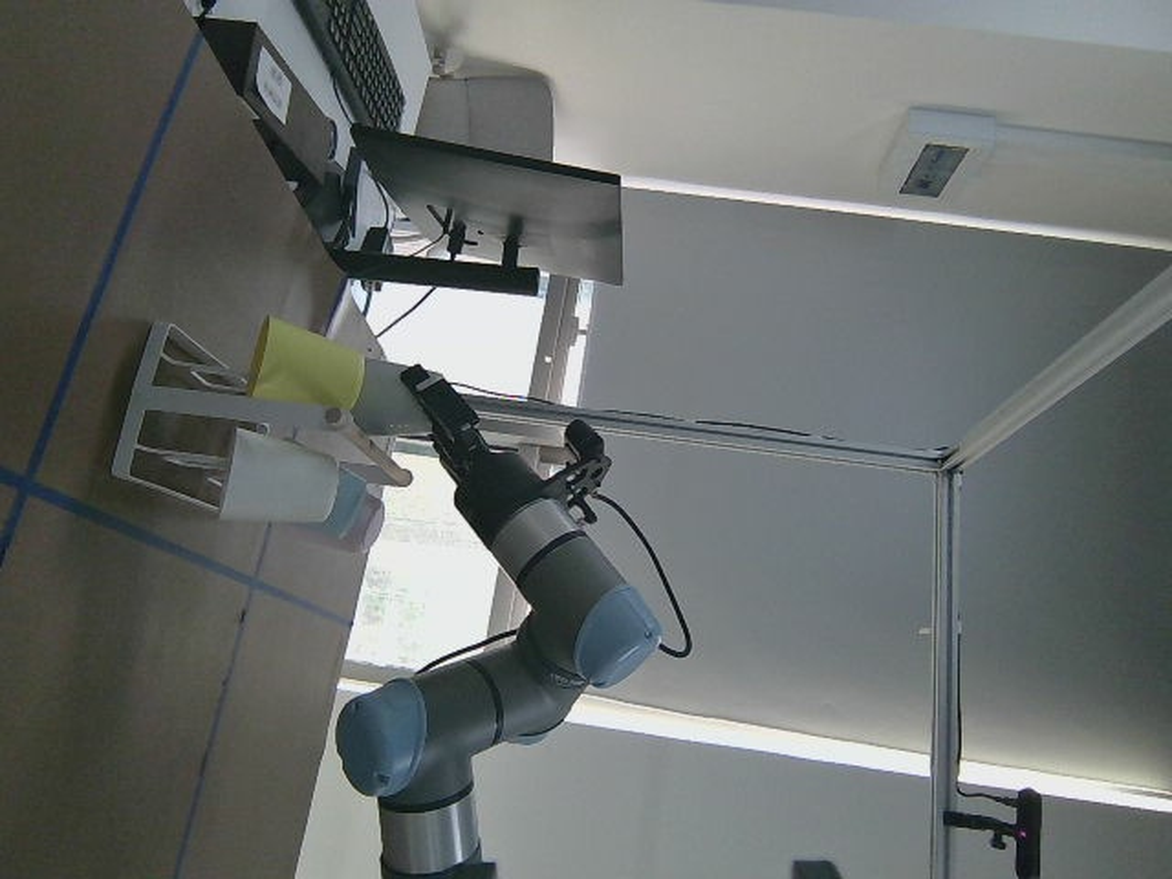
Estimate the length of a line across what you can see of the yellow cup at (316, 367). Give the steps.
True span ≈ 8.7 cm
Edge pixels: (255, 355), (363, 377)
Span in pixels = √((363 − 255)² + (377 − 355)²) = 110 px
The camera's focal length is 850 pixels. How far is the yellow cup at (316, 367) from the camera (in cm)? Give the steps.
Depth = focal length × true span ÷ span in pixels = 850 × 8.7 ÷ 110 = 67.2 cm
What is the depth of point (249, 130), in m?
0.812
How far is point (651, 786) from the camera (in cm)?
226.0
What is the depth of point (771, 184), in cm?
281.7
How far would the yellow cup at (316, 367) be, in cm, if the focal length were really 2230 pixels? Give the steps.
Depth = focal length × true span ÷ span in pixels = 2230 × 8.7 ÷ 110 = 176.4 cm
